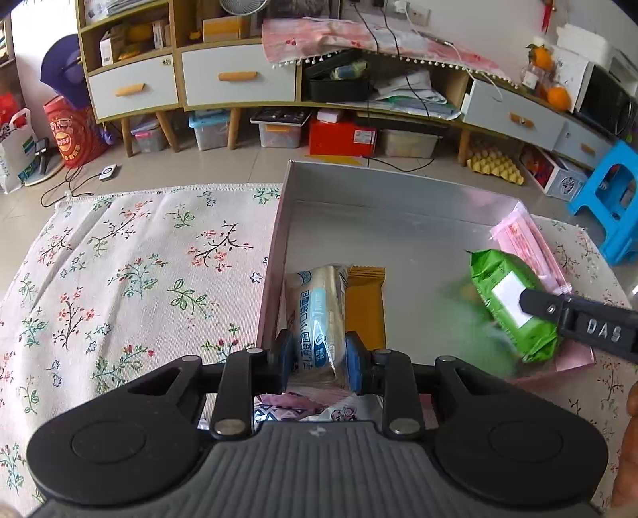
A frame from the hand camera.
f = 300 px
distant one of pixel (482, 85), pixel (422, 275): Pixel (482, 85).
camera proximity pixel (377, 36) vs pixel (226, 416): Pixel (226, 416).
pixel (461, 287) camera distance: 23.2 cm.
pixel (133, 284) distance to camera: 20.8 cm.
